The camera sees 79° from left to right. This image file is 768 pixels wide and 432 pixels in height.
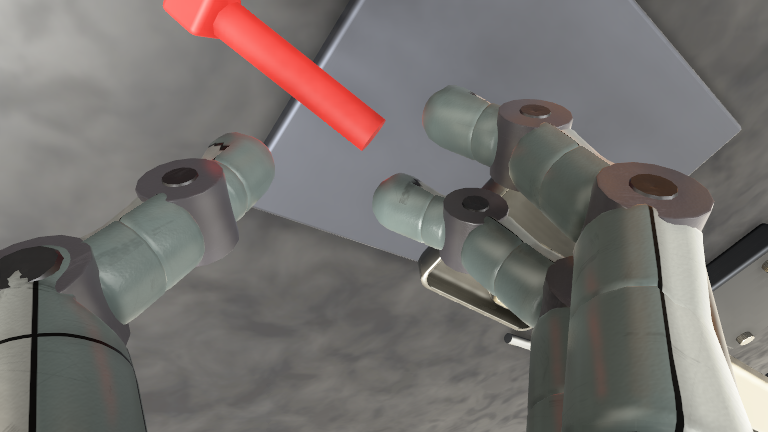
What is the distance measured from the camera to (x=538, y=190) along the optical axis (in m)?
0.09

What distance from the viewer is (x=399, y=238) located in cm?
27.5

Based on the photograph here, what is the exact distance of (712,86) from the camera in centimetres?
27.7

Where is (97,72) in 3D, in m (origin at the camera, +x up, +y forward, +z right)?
(0.056, 0.180, -0.111)

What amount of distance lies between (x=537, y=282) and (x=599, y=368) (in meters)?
0.04

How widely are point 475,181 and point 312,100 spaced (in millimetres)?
148

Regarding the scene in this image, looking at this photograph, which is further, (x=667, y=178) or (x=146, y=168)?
(x=146, y=168)

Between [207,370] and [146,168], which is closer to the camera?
[146,168]

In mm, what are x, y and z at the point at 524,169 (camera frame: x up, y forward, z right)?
(10, 95, 29)

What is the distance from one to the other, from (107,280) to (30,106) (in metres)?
0.14

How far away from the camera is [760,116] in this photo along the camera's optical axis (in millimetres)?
308

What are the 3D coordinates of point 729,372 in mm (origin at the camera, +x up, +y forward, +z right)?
(-17, 51, 38)

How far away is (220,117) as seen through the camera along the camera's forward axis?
0.21m

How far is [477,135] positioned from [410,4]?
104mm

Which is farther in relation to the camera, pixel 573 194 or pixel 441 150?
pixel 441 150

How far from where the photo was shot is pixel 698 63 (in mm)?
262

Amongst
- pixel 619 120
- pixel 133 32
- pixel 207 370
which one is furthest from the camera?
pixel 207 370

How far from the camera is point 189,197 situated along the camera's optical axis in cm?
9.5

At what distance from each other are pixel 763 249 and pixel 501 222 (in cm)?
41.0

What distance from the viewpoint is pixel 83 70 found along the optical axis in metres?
0.18

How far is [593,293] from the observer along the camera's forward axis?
2.43 inches

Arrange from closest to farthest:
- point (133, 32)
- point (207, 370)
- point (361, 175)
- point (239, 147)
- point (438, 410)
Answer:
point (239, 147) → point (133, 32) → point (361, 175) → point (207, 370) → point (438, 410)

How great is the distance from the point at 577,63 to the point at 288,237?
17.7 cm
